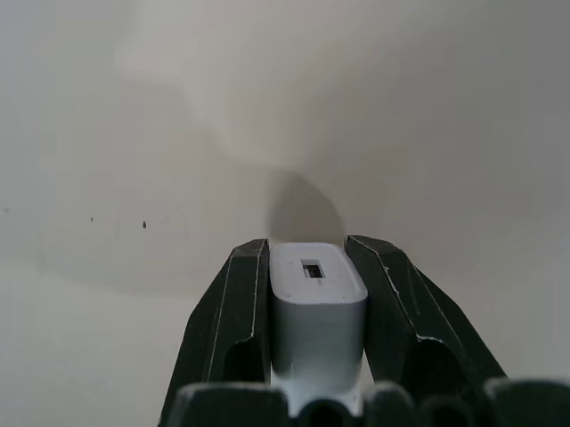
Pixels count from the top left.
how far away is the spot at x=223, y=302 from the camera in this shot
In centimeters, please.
6.6 cm
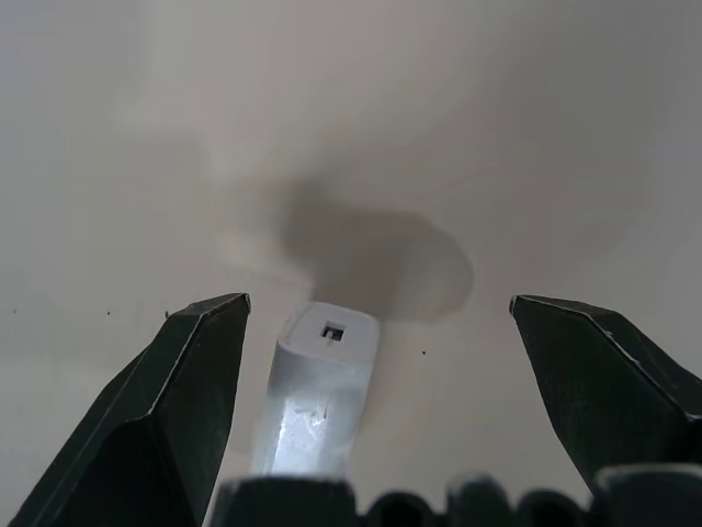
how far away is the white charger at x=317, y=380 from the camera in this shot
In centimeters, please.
10.1 cm
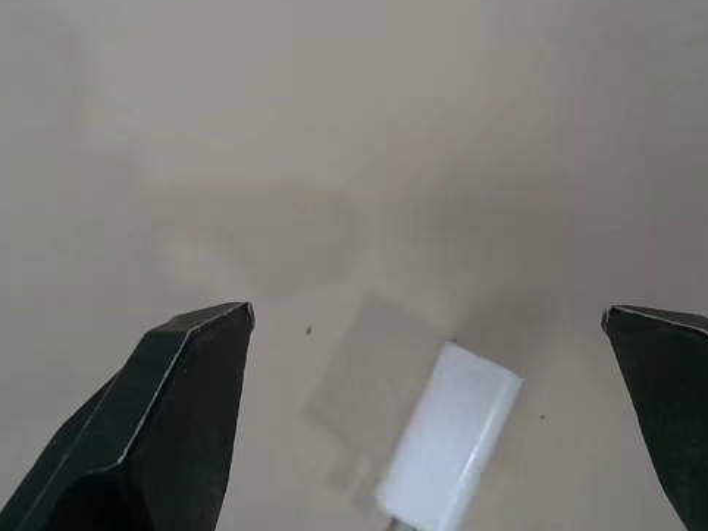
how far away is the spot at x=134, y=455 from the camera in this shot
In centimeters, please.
6.0 cm
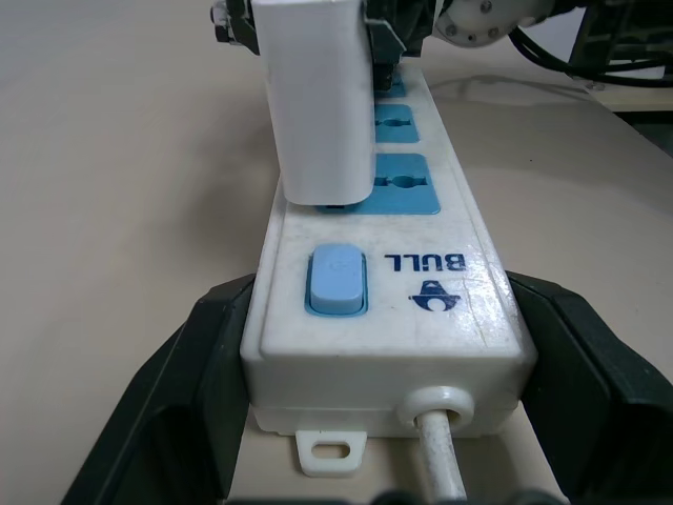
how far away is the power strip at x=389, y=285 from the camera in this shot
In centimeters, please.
8.8 cm
